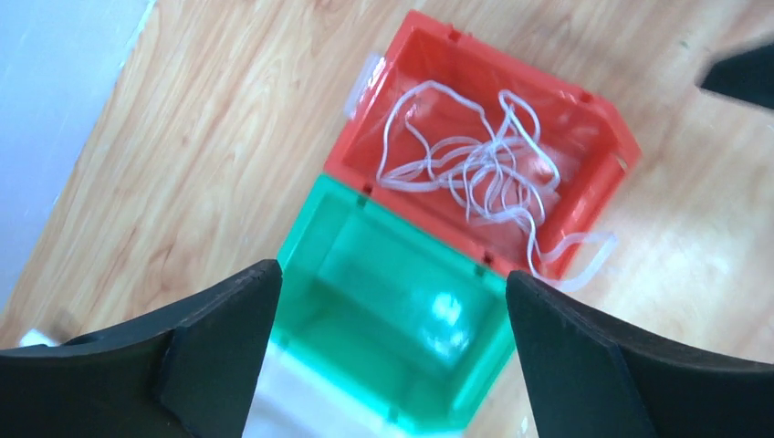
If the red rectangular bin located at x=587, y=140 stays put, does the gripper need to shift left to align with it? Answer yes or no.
no
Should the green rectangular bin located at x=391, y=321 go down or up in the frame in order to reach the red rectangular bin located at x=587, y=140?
up
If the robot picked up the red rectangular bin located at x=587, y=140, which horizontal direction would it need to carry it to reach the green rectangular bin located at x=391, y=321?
left
